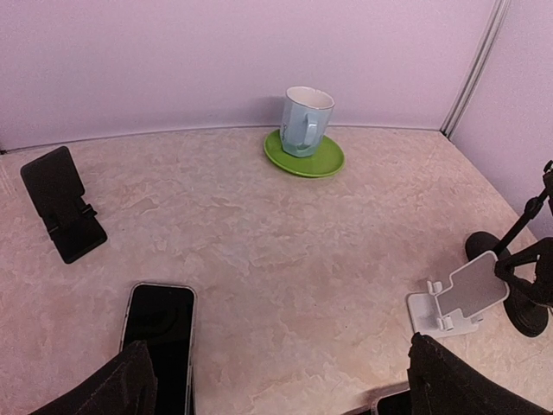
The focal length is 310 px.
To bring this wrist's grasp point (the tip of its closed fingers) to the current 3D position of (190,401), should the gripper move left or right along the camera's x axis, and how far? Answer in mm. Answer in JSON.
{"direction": "left", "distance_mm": 83}

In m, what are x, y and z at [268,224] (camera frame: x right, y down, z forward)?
(-0.013, 0.023, 0.431)

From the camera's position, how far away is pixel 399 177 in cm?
57.5

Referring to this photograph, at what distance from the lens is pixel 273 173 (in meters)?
0.51

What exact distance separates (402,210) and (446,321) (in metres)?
0.22

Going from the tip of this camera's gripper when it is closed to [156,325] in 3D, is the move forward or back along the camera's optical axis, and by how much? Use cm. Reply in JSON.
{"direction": "forward", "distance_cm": 18.4}

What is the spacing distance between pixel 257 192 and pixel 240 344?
241 mm

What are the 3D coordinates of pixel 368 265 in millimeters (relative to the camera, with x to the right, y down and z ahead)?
(126, 80, 407)

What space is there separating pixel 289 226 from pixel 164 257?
0.18 meters

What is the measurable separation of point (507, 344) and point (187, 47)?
0.72 meters

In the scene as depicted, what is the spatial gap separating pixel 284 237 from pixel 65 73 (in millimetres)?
481

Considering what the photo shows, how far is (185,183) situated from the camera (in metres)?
0.46

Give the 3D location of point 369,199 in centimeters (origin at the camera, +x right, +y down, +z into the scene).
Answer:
(15.7, -1.5, 50.8)

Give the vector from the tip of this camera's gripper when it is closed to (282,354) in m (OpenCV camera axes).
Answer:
(0.004, 0.106, 0.208)

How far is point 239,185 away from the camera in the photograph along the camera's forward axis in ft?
1.57

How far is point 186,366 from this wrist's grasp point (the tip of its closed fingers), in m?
0.21

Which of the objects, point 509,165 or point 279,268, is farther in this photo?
point 509,165

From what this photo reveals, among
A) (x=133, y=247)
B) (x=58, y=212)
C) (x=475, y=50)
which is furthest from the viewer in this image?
(x=475, y=50)

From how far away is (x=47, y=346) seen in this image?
9.65 inches

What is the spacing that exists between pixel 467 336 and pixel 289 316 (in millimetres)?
257

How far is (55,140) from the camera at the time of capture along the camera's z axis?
50.2 cm

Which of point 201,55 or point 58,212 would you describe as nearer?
point 58,212

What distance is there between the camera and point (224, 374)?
0.28m

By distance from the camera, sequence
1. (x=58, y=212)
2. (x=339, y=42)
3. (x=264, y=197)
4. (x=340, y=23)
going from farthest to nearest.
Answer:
(x=339, y=42)
(x=340, y=23)
(x=264, y=197)
(x=58, y=212)

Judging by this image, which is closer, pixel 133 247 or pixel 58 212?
pixel 58 212

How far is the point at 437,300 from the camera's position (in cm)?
34.9

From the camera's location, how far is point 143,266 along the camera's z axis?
13.66 inches
